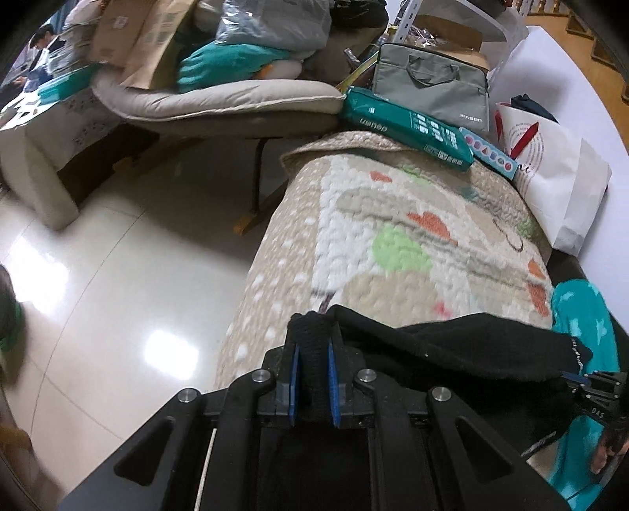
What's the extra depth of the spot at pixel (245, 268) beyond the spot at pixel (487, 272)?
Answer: about 310 mm
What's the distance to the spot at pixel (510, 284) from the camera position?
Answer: about 347 mm
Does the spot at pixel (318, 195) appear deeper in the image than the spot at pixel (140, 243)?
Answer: nope
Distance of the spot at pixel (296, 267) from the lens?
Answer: about 276 mm
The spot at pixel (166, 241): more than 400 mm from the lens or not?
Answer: yep
